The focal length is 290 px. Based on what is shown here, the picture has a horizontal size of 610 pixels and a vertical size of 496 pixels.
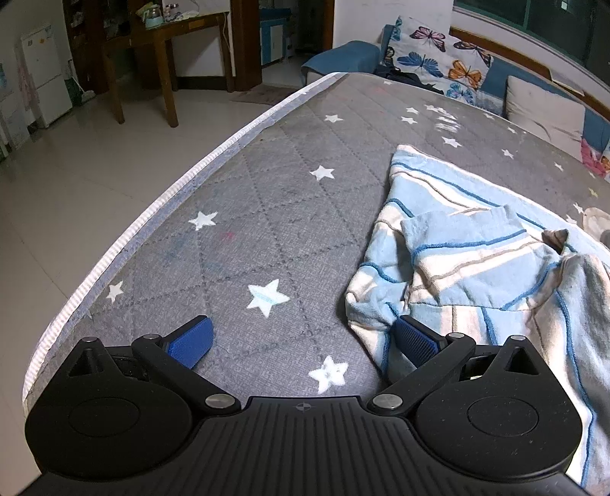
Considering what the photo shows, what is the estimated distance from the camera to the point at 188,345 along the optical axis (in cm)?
11.3

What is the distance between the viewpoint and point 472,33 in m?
1.33

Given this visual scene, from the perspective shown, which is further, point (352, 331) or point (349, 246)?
point (349, 246)

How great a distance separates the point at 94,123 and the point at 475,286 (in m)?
3.28

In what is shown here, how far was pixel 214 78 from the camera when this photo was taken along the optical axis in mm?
2243

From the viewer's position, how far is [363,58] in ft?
3.90

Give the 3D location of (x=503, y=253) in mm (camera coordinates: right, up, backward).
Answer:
(152, -3, -179)

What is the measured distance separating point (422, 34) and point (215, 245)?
1.77 meters

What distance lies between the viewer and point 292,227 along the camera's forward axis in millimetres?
213

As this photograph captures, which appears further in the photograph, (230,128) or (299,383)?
(230,128)

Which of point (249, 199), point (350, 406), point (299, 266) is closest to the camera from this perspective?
point (350, 406)

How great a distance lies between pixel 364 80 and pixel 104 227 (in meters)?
1.32

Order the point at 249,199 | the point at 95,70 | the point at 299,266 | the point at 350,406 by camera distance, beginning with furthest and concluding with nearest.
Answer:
the point at 95,70 > the point at 249,199 > the point at 299,266 > the point at 350,406

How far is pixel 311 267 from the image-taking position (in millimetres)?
189

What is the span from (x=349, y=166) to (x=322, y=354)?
0.609 ft

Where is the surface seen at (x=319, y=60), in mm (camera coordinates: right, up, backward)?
(74, 866, -1095)

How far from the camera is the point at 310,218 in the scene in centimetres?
21.9

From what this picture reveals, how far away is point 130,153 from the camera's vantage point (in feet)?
5.28

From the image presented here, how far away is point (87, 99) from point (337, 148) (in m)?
4.49

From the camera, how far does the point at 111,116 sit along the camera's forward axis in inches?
85.25

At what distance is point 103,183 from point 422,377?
74.75 inches

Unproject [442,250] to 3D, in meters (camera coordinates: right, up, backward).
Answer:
(0.090, 0.000, -0.170)

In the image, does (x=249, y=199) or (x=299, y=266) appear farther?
(x=249, y=199)
